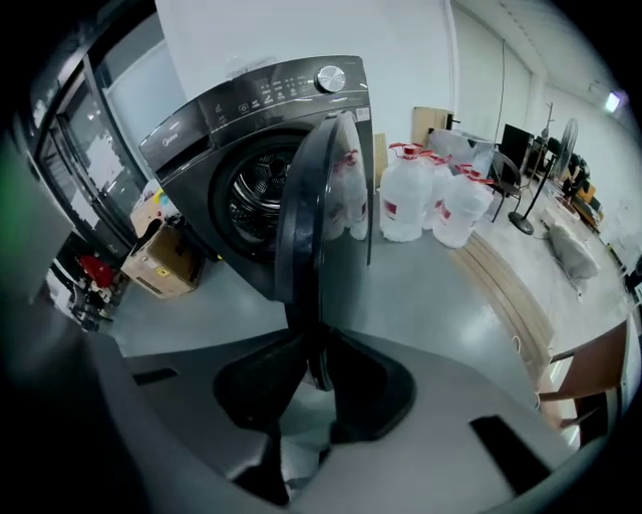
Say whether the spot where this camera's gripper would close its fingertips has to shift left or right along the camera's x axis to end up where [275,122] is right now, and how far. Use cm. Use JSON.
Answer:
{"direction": "left", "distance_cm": 10.0}

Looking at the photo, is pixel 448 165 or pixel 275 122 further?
pixel 448 165

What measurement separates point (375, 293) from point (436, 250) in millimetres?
526

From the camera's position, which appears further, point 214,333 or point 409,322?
point 214,333

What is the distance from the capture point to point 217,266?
1.075m

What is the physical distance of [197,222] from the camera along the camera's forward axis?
15.01 inches

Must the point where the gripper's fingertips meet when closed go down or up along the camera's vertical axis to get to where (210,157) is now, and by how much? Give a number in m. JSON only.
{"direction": "up", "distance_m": 0.285}

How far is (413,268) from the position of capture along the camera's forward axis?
0.781 metres

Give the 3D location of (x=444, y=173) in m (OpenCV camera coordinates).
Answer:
(0.751, -0.499, 0.715)

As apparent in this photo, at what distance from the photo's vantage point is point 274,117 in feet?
0.855

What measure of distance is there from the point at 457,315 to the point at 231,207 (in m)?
1.061

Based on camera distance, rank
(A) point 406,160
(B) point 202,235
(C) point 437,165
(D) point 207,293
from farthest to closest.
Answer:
(D) point 207,293 → (C) point 437,165 → (A) point 406,160 → (B) point 202,235

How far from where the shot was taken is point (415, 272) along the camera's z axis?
764mm

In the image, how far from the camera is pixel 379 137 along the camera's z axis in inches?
41.13

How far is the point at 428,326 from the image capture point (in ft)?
1.936

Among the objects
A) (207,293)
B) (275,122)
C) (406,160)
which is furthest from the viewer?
(207,293)

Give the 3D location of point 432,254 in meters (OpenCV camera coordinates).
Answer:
(0.686, 0.001, 0.823)

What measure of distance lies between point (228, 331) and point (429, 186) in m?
1.358

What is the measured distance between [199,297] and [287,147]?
1159 millimetres

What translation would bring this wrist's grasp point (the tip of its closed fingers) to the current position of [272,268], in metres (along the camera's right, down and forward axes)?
(-0.199, 0.006, 0.494)

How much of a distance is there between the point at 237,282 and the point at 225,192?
0.766m

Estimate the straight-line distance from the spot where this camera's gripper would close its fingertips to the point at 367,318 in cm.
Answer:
65.0

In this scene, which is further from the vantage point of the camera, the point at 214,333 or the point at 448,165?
the point at 448,165

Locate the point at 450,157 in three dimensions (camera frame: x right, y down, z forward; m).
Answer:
(1.108, -0.841, 0.938)

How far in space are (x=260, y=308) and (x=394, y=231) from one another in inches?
35.51

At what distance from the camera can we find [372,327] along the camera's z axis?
0.638 m

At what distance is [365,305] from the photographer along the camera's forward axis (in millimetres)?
704
